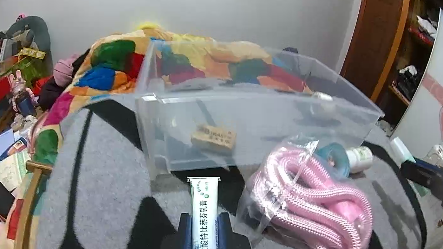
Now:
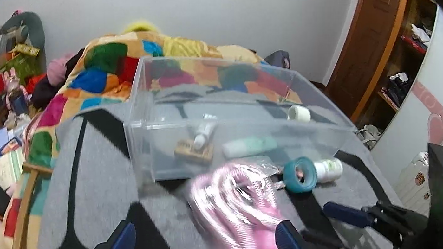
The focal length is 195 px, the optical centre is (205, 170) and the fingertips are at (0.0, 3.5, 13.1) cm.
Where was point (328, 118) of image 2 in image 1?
[352, 104]
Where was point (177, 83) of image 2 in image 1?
[188, 78]
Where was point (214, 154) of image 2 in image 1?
[236, 143]
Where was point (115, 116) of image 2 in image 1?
[124, 105]
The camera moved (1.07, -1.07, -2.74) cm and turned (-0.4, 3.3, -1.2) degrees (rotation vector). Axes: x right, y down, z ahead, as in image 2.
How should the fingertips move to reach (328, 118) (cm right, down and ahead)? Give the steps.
In image 1: (352, 104)
Lens distortion: too large to triangulate
Estimated depth ≈ 23.2 cm
Right of the camera ≈ 17.6 cm
Down from the camera ≈ -7.6 cm
Offset = (right, down, depth) − fingertips = (17.6, -7.6, 23.2) − (0.0, 3.5, 13.1) = (17.6, -11.1, 10.1) cm
Between the fingers? no
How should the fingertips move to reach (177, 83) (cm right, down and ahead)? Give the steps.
In image 1: (188, 78)
Lens distortion: too large to triangulate
Estimated depth ≈ 26.4 cm
Right of the camera ≈ -4.2 cm
Down from the camera ≈ -12.8 cm
Offset = (right, down, depth) − fingertips = (-4.2, -12.8, 26.4) − (0.0, 3.5, 13.1) = (-4.2, -16.3, 13.3) cm
Between the fingers? no
